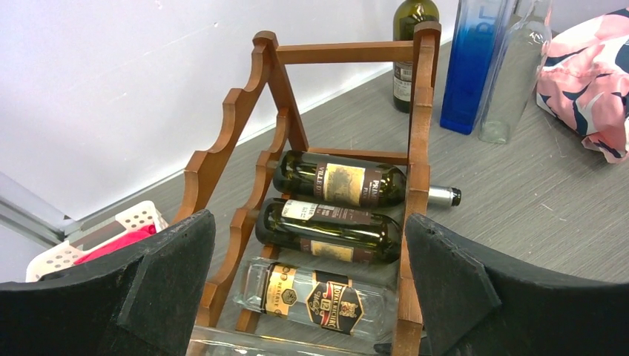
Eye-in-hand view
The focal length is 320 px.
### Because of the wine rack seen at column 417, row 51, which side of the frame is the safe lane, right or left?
left

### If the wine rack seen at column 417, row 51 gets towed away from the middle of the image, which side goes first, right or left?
right

